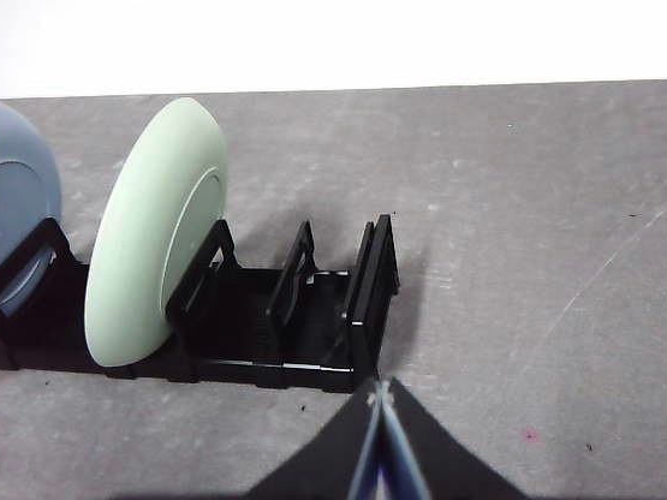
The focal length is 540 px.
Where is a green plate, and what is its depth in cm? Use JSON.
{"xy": [150, 234], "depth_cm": 31.5}
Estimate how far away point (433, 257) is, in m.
0.496
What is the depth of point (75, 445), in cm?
39.2
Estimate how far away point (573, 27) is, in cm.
67.4
